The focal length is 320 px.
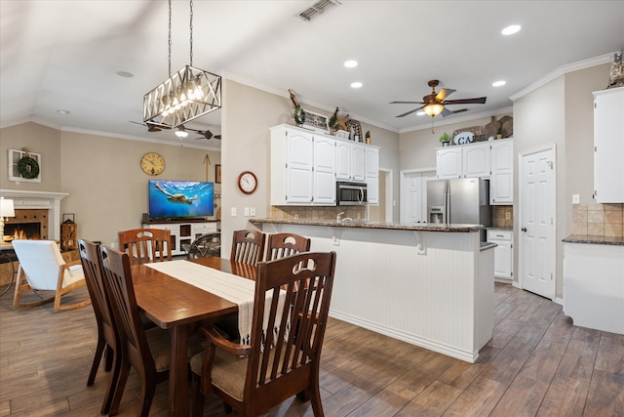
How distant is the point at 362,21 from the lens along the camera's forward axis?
2961 mm

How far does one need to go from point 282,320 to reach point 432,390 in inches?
54.2

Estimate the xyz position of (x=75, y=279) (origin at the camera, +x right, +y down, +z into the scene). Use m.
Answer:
(-2.81, 0.84, 3.85)

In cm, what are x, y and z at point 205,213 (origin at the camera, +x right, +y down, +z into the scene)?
(-273, 12, 827)

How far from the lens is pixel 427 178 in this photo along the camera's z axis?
6.74 m

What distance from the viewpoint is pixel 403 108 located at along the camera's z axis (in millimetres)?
5652

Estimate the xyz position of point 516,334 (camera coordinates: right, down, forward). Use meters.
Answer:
(1.92, 1.18, 3.04)

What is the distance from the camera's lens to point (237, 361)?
4.99 ft

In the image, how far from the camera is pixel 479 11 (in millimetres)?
2799

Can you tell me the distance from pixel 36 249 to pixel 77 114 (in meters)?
3.21

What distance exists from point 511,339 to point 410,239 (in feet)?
4.28

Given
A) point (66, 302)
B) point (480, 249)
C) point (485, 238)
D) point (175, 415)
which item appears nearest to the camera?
point (175, 415)

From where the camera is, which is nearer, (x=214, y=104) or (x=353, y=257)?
(x=214, y=104)

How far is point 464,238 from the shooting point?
8.25 feet

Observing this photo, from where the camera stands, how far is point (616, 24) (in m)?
3.04

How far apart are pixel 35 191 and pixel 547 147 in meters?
8.28

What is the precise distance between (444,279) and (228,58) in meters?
3.22

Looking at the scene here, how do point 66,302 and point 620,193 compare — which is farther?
point 66,302

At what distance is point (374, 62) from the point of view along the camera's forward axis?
12.5 feet

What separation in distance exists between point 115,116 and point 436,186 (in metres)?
5.96

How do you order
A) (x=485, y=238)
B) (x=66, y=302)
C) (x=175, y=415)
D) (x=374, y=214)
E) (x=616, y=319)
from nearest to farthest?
(x=175, y=415) < (x=616, y=319) < (x=66, y=302) < (x=485, y=238) < (x=374, y=214)

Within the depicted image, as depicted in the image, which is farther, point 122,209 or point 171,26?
point 122,209

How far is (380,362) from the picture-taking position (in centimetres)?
247
